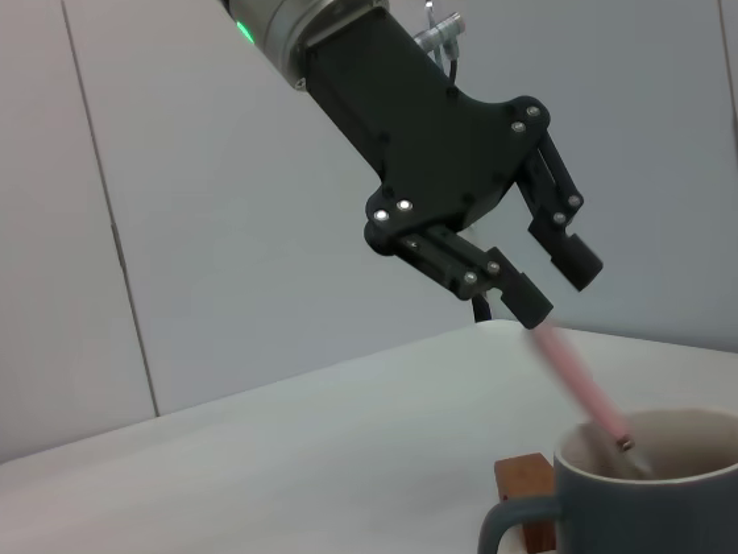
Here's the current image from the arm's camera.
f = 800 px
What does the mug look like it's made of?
It looks like ceramic.
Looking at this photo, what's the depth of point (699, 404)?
Point (699, 404) sits about 59.1 centimetres away.
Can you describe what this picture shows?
A black two-fingered robot gripper hovers above a white table, near a gray mug with a blurry pink stick-like utensil in it and a reddish-brown block beside it.
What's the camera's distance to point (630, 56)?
73.1 centimetres.
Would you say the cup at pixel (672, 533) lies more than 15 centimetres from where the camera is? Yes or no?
Yes.
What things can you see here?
I can see a robot gripper, a gray mug, a pink utensil, a reddish-brown block and a white table.
